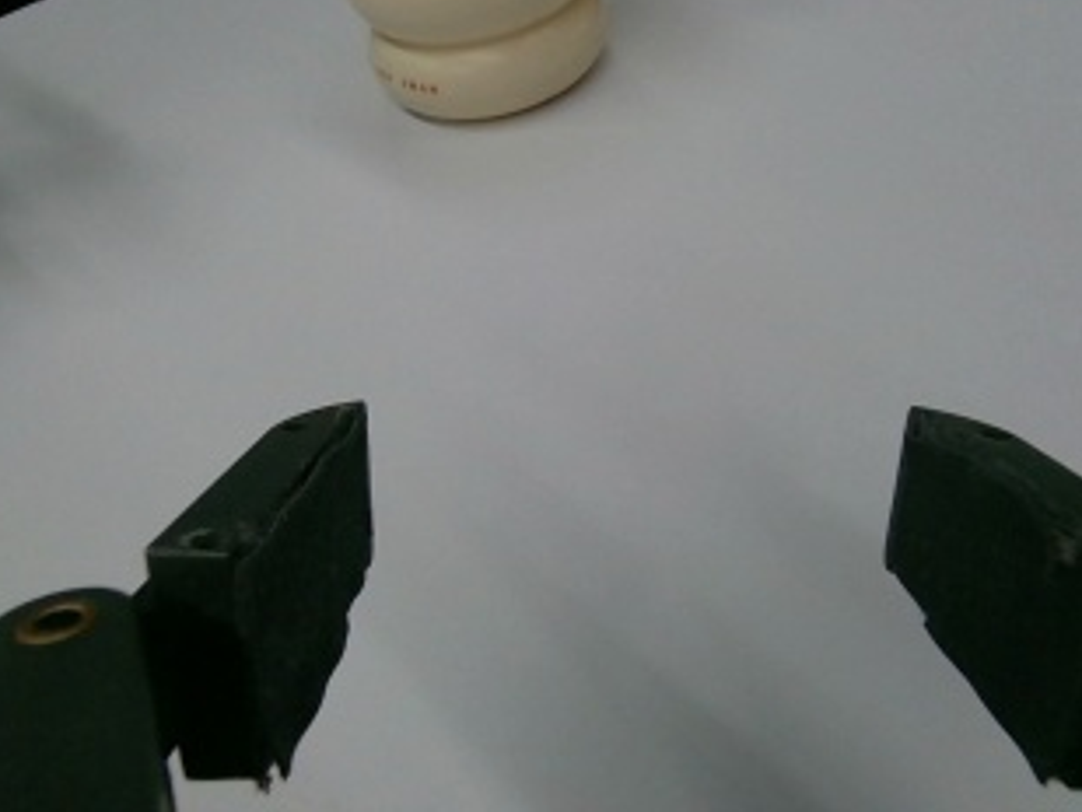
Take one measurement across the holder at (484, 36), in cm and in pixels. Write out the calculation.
Physical span ≈ 9.2 cm
Edge pixels: (372, 47), (600, 47)
Span in pixels = 600 − 372 = 228 px
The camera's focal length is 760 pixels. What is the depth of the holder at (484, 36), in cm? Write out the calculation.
Depth = focal length × physical span / span in pixels = 760 × 9.2 / 228 = 30.7 cm
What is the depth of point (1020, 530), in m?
0.07
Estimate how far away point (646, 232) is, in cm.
25.6
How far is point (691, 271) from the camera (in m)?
0.24
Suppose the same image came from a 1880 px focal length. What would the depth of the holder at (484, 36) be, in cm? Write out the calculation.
Depth = focal length × physical span / span in pixels = 1880 × 9.2 / 228 = 75.9 cm
